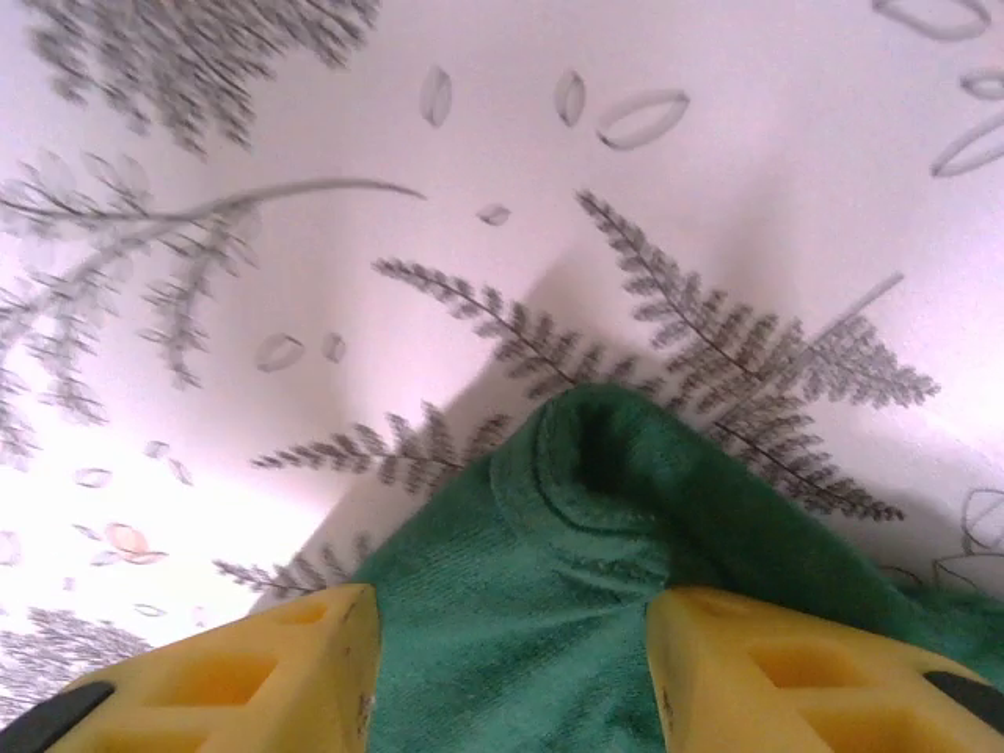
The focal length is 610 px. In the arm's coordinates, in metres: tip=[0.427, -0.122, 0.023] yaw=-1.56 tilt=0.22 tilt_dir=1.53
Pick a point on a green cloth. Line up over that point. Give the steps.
Green cloth: at (518, 584)
Where the gripper would land: (514, 609)
Error right in the image ≈ 0.001 m
Error up in the image ≈ 0.007 m
Image right, in the arm's axes = (cos(yaw), sin(yaw)) = (cos(-1.56), sin(-1.56)) = (0.011, -1.000)
Image up, in the arm's axes = (-sin(yaw), cos(yaw)) = (1.000, 0.011)
Move = error right × image right + error up × image up = 0.001 × (0.011, -1.000) + 0.007 × (1.000, 0.011) = (0.007, -0.001) m
New position = tip + move = (0.427, -0.122) + (0.007, -0.001) = (0.434, -0.123) m
Distance to move = √(0.007² + (-0.001)²) = 0.007 m
Lined up before the move (within 0.02 m)? 0.007 < 0.02, so yes
